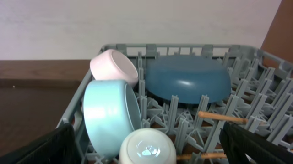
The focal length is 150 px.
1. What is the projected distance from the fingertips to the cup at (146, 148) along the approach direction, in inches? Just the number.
1.4
